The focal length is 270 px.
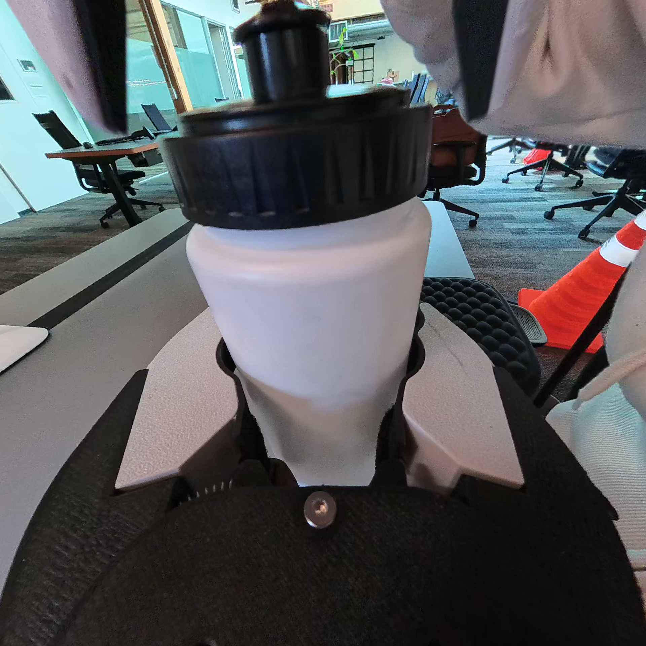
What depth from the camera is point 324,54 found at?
0.183 ft

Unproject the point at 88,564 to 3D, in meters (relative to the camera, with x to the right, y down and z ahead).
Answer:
(-0.040, 0.041, 0.046)

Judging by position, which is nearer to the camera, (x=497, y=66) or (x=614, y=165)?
(x=497, y=66)

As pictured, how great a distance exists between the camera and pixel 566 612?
3.9cm

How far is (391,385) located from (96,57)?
10.3 centimetres

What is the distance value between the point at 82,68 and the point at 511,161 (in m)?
4.797

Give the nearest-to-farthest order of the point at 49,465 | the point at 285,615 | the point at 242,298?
the point at 285,615 → the point at 242,298 → the point at 49,465

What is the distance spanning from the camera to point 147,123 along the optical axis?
4298 mm

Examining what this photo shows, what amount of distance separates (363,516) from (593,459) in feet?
0.759

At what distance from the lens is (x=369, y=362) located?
0.077 m

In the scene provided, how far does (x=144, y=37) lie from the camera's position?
401.9cm

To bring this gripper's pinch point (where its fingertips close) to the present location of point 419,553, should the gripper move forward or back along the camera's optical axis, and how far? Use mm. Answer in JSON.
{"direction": "back", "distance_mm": 100}

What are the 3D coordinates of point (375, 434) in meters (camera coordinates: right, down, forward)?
(0.020, 0.043, 0.104)

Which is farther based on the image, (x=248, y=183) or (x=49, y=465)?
(x=49, y=465)

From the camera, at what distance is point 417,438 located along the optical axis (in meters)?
0.067

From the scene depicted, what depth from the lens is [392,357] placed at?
0.272ft

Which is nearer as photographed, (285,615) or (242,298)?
(285,615)

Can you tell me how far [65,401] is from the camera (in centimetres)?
27.0

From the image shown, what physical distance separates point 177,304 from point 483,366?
40.3 cm

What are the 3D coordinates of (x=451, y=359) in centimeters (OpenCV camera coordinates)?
(4.2, 1.2, 8.9)

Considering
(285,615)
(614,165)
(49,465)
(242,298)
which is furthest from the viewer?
(614,165)

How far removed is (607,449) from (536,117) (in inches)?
10.13

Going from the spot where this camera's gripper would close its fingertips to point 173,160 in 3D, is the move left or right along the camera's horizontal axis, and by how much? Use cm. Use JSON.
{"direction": "left", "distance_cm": 2.9}

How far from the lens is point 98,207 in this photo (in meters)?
3.633

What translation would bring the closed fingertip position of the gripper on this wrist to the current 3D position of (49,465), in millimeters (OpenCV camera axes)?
(-221, 125, 76)

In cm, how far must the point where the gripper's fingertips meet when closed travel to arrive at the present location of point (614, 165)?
251.9

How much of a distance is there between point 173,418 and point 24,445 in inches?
11.31
